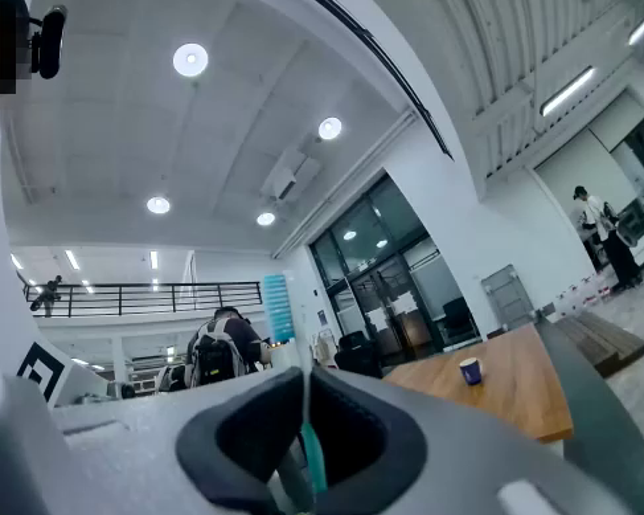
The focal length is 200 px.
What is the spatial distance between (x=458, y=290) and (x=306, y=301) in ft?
14.578

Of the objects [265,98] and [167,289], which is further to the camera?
[167,289]

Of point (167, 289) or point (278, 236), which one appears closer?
point (167, 289)

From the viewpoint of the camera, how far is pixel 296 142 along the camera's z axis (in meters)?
4.980

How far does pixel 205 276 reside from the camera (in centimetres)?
534.1

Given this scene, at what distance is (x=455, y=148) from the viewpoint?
2.110 meters

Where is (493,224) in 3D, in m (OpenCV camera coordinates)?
(3.187, -0.646, 3.079)

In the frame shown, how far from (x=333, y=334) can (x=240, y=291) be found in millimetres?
3093

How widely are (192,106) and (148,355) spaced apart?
255.62 inches

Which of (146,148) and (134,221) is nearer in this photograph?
(146,148)

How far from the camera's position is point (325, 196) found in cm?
552.3

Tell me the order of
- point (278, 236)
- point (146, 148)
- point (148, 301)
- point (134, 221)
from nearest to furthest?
point (146, 148)
point (148, 301)
point (134, 221)
point (278, 236)

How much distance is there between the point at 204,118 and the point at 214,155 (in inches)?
40.54

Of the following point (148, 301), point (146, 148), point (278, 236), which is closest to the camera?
point (146, 148)

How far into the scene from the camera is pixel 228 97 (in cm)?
349.7

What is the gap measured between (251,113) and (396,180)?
12.282ft

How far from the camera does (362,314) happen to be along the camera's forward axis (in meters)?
5.377

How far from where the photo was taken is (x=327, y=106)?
4346 millimetres

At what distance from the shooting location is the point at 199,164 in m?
4.556

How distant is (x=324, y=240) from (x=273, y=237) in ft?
7.109

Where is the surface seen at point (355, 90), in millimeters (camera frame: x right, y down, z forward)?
(854, -4094, 4124)

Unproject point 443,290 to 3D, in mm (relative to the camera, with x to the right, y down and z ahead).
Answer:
(2700, 704, 4035)

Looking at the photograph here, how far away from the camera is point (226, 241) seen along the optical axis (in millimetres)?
6370
